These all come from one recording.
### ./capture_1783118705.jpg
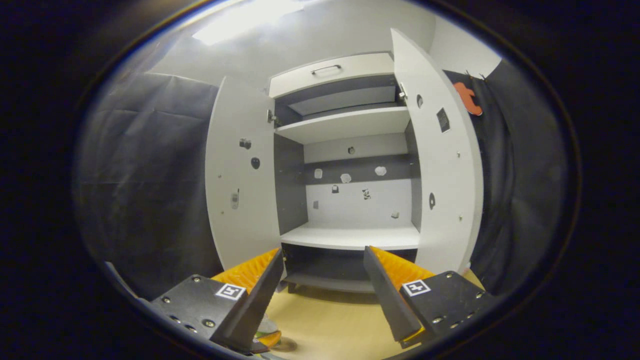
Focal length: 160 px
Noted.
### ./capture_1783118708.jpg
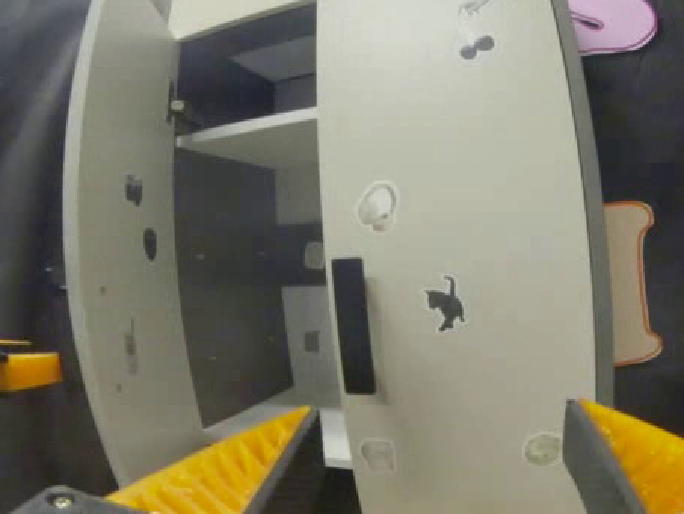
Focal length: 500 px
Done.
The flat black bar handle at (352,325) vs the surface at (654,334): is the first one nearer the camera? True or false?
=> true
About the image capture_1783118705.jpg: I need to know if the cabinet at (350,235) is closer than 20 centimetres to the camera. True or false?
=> false
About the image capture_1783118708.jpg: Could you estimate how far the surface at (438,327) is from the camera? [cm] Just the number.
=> 46.0
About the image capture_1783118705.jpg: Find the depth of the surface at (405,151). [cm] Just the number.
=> 63.4
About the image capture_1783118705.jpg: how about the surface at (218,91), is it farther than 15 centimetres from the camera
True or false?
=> true
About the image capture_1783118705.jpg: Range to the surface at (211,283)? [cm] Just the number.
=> 6.1
